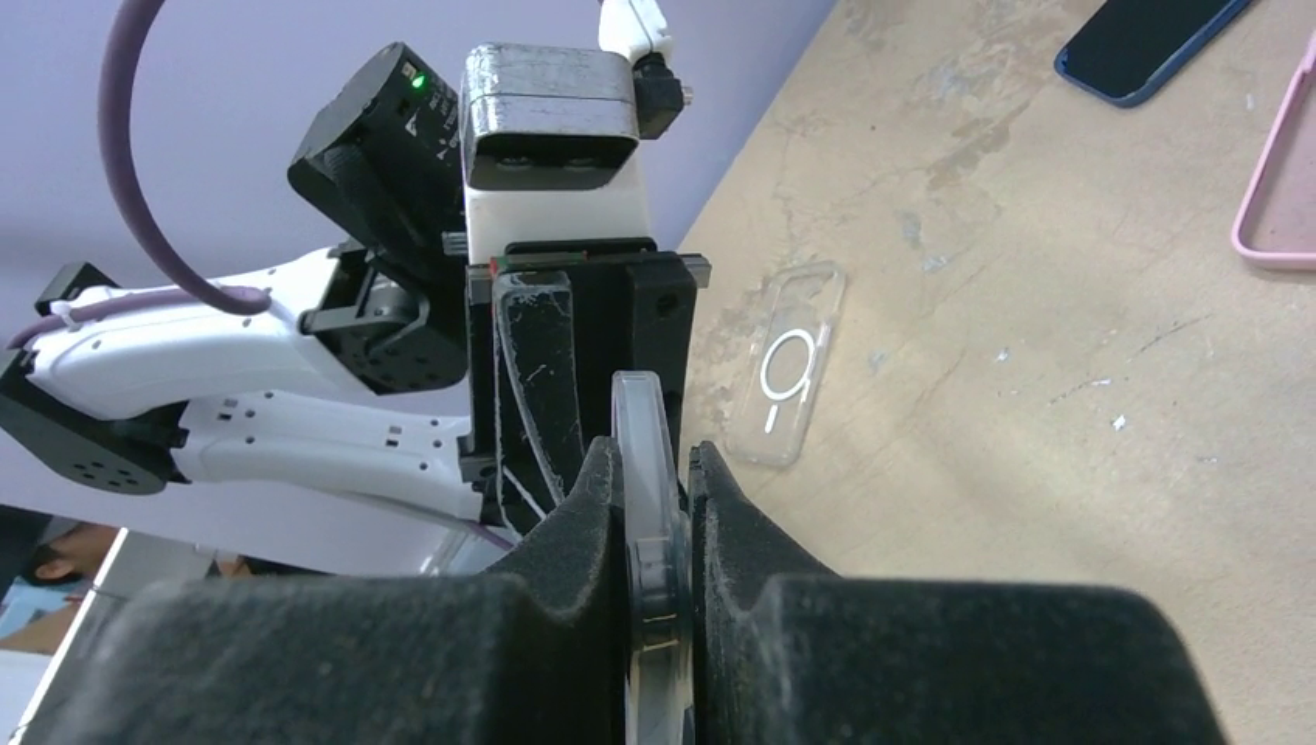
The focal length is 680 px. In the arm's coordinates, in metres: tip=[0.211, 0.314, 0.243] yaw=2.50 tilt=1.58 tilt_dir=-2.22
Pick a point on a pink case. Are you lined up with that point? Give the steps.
Pink case: at (1276, 213)
Spot straight below the gripper: (1146, 652)
Error right in the picture ~ 0.116 m
Error up in the picture ~ 0.144 m
Picture right, in the arm's axes = (cos(yaw), sin(yaw)) = (cos(2.50), sin(2.50)) = (-0.801, 0.598)
Picture up, in the arm's axes = (-sin(yaw), cos(yaw)) = (-0.598, -0.801)
Move = error right * picture right + error up * picture up = 0.116 * (-0.801, 0.598) + 0.144 * (-0.598, -0.801) = (-0.179, -0.046) m
New position = tip + move = (0.211, 0.314) + (-0.179, -0.046) = (0.032, 0.268) m
Distance to move = sqrt((-0.179)**2 + (-0.046)**2) = 0.185 m
Lined up (within 0.02 m)? 0.185 >= 0.02, so no
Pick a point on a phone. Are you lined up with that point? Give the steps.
Phone: at (1139, 39)
Spot straight below the gripper: (1146, 652)
Error right in the picture ~ 0.124 m
Error up in the picture ~ 0.277 m
Picture right, in the arm's axes = (cos(yaw), sin(yaw)) = (cos(2.50), sin(2.50)) = (-0.801, 0.598)
Picture up, in the arm's axes = (-sin(yaw), cos(yaw)) = (-0.598, -0.801)
Move = error right * picture right + error up * picture up = 0.124 * (-0.801, 0.598) + 0.277 * (-0.598, -0.801) = (-0.265, -0.148) m
New position = tip + move = (0.211, 0.314) + (-0.265, -0.148) = (-0.054, 0.166) m
Distance to move = sqrt((-0.265)**2 + (-0.148)**2) = 0.304 m
Lined up (within 0.02 m)? 0.304 >= 0.02, so no
